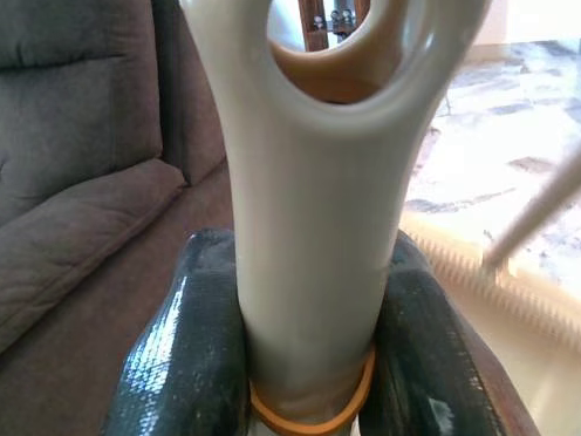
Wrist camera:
In the actual world, the point at (36,362) is how far from the point at (281,276)?

0.665 m

Which is at less depth: the point at (184,56) or the point at (285,413)?

the point at (285,413)

Tell me which of the point at (36,362) and the point at (179,226) is more distant from the lens.

the point at (179,226)

Quick one: depth of the point at (438,210)?

1.502 m

Tell me how far into the scene the point at (281,276) sits, measured from the camera.

0.060 m

Determine the distance from the point at (438,210) to the point at (179,226).

0.927 m

The point at (339,308) is how far from the camera?

0.062 m

